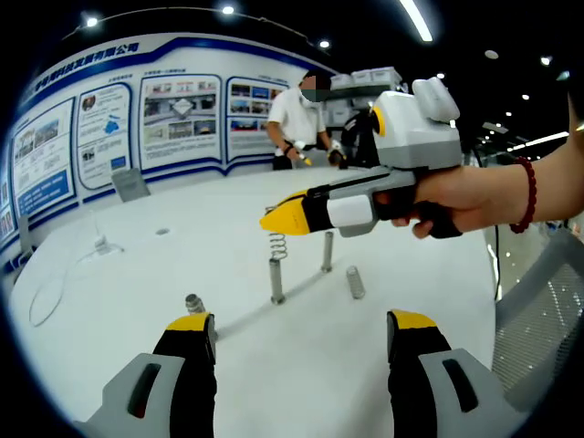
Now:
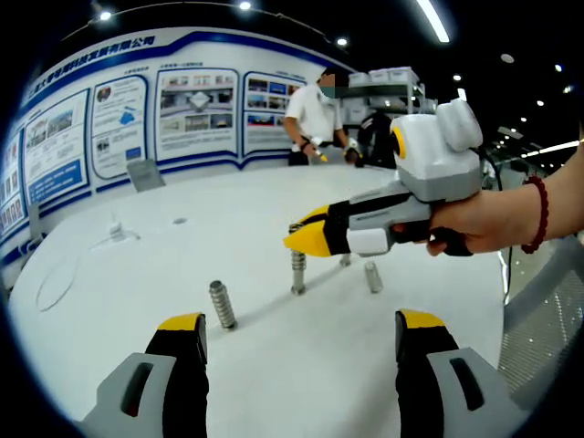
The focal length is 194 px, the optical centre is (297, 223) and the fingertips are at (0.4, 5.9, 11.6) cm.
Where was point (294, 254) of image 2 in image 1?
[271, 265]
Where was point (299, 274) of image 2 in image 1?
[278, 284]
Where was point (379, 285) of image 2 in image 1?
[361, 291]
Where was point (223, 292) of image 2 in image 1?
[199, 305]
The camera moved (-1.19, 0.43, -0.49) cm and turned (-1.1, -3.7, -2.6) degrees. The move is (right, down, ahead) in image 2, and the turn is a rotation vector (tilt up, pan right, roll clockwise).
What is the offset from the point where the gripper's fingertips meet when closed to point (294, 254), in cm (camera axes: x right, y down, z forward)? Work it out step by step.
In image 1: (271, 265)
Lens distortion: small
Without the rotation = (271, 265) rotated by (1.1, 3.7, 2.6) degrees = (282, 260)
Disparity in x = 282 − 294 = -12 px
Pixels from centre = 282 − 297 = -15 px
Depth = (focal length × move right − pixels from centre × move ahead) / disparity = (194 × (-1.19) − (-15) × (-0.49)) / (-12) = (-230.86 − 7.35) / (-12) = -238.21 / (-12) = 19.9 cm
Right of the camera = (x − centre x) × depth / focal length = (294 − 297) × 19.9 / 194 = -0.3 cm
Down from the camera = (y − centre y) × depth / focal length = (254 − 223) × 19.9 / 194 = 3.2 cm
Offset = (right, down, depth) − fingertips = (-0.3, 3.2, 19.9) − (0.4, 5.9, 11.6) = (-0.7, -2.7, 8.3) cm
Between the fingers? no
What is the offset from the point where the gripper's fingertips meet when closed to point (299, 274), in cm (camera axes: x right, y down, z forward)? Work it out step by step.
In image 1: (278, 284)
Lens distortion: too large to triangulate
Depth ≈ 20.7 cm
Right of the camera = (x − centre x) × depth / focal length = (299 − 297) × 20.7 / 194 = 0.2 cm
Down from the camera = (y − centre y) × depth / focal length = (274 − 223) × 20.7 / 194 = 5.4 cm
Offset = (right, down, depth) − fingertips = (0.2, 5.4, 20.7) − (0.4, 5.9, 11.6) = (-0.2, -0.5, 9.1) cm
Between the fingers? no
